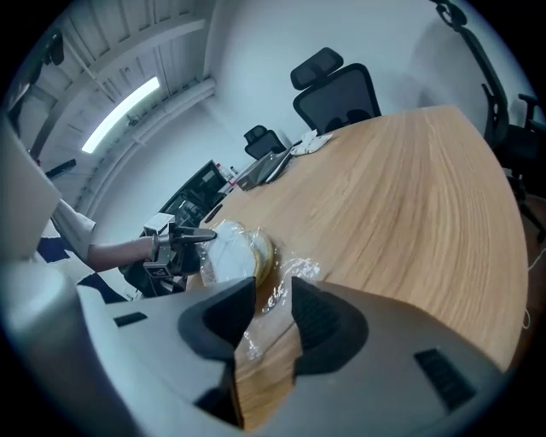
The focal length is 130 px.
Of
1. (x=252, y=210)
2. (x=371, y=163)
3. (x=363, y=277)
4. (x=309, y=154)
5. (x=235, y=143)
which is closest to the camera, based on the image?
(x=363, y=277)

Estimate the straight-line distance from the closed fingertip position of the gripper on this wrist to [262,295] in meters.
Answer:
0.05

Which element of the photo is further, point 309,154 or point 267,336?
point 309,154

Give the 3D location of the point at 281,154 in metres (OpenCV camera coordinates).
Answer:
(0.043, -0.285, 0.554)

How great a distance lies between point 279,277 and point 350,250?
0.279ft

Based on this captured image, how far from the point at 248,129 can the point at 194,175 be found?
146.3 cm

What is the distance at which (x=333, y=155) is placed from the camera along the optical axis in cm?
30.1

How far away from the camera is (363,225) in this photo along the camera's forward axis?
0.12 m

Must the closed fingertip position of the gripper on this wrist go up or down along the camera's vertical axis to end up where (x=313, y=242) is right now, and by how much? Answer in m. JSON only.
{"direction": "up", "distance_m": 0.022}

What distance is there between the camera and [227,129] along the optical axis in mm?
2362

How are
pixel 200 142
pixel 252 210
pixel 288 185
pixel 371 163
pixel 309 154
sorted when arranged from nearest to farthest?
pixel 371 163 < pixel 288 185 < pixel 252 210 < pixel 309 154 < pixel 200 142

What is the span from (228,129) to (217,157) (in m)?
0.65

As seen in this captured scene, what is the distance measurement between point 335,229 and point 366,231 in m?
0.04

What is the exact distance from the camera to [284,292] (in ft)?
0.42

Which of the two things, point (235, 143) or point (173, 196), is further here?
point (235, 143)

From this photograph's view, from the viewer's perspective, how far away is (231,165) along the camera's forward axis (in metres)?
2.67

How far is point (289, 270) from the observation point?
14.4 centimetres

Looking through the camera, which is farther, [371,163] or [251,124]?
[251,124]

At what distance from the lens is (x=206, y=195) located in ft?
8.82

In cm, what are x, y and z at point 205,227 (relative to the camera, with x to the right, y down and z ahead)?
(-37.2, 5.7, 66.4)

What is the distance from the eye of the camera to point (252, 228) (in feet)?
0.95

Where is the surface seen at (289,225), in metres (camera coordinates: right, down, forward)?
(0.028, 0.014, 0.209)

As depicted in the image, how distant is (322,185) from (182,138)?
10.283ft

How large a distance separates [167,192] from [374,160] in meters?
3.16

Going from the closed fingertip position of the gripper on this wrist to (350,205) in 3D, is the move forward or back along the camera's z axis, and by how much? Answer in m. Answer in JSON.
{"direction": "forward", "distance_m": 0.048}

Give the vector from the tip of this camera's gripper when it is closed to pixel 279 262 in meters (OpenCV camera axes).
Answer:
(0.016, 0.007, 0.058)

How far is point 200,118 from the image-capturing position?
2134 millimetres
